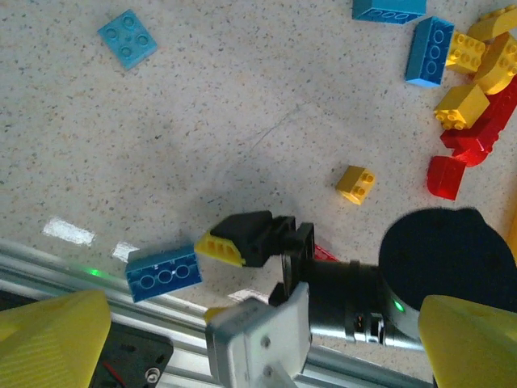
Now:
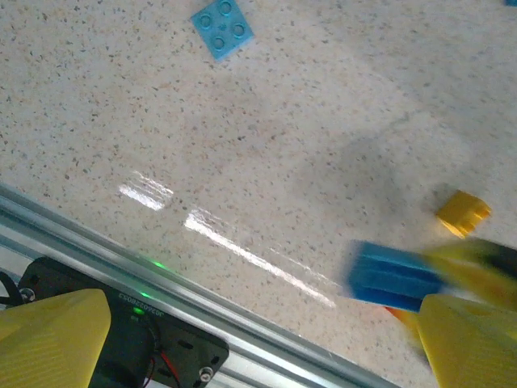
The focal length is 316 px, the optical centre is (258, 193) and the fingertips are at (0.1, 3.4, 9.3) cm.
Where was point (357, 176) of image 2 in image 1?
[266, 162]
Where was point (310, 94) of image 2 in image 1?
[214, 94]
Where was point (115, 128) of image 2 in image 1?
[32, 137]
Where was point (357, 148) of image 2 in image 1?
[261, 137]
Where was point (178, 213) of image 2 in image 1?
[107, 215]
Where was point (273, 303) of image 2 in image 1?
[209, 291]
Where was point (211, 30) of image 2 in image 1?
[117, 41]
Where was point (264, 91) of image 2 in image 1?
[173, 94]
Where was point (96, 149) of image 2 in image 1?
[13, 159]
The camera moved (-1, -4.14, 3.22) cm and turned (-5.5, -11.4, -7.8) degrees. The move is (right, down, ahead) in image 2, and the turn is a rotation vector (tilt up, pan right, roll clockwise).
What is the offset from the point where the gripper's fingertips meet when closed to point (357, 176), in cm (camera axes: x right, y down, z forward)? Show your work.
Same point in image 1: (266, 162)
Lens distortion: small
Without the rotation = (266, 162) rotated by (5.5, 11.4, 7.8) degrees = (337, 136)
Disparity in y = 136 - 176 = -40 px
Pixels from centre = 136 - 193 = -57 px
Depth = (focal length × move down - pixels from centre × move ahead) / disparity = (316 × (-4.14) - (-57) × 3.22) / (-40) = (-1308.24 - (-183.54)) / (-40) = -1124.7 / (-40) = 28.1 cm
Right of the camera = (x - centre x) × depth / focal length = (357 - 258) × 28.1 / 316 = 8.8 cm
Down from the camera = (y - centre y) × depth / focal length = (176 - 193) × 28.1 / 316 = -1.5 cm
From the fingertips = (right, down, depth) - fingertips = (8.8, -1.5, 28.1) - (0.1, 3.4, 9.3) = (8.7, -4.9, 18.8) cm
Between the fingers? no
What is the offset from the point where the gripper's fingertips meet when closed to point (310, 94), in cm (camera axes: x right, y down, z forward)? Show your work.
Same point in image 1: (214, 94)
Lens distortion: small
Without the rotation = (214, 94) rotated by (5.5, 11.4, 7.8) degrees = (293, 59)
Disparity in y = 59 - 94 = -35 px
Pixels from centre = 59 - 193 = -134 px
Depth = (focal length × move down - pixels from centre × move ahead) / disparity = (316 × (-4.14) - (-134) × 3.22) / (-35) = (-1308.24 - (-431.48)) / (-35) = -876.76 / (-35) = 25.1 cm
Right of the camera = (x - centre x) × depth / focal length = (310 - 258) × 25.1 / 316 = 4.1 cm
Down from the camera = (y - centre y) × depth / focal length = (94 - 193) × 25.1 / 316 = -7.9 cm
From the fingertips = (right, down, depth) - fingertips = (4.1, -7.9, 25.1) - (0.1, 3.4, 9.3) = (4.0, -11.3, 15.8) cm
Between the fingers? no
